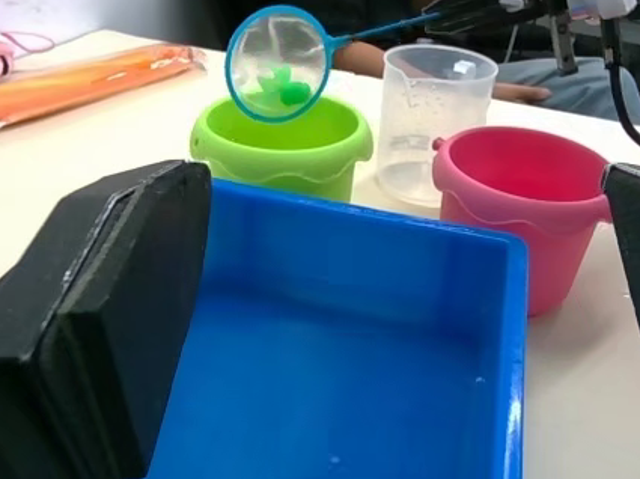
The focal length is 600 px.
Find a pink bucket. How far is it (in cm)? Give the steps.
Location: (529, 183)
Edges: (470, 132), (583, 255)
Apparent span = √((583 − 470)² + (255 − 132)²) = 167 px
Actual span ≈ 10.5 cm
Distance = focal length × actual span ÷ apparent span = 600 × 10.5 ÷ 167 = 37.7 cm
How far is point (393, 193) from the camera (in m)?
0.497
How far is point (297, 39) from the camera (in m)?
0.380
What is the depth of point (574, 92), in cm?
107.0
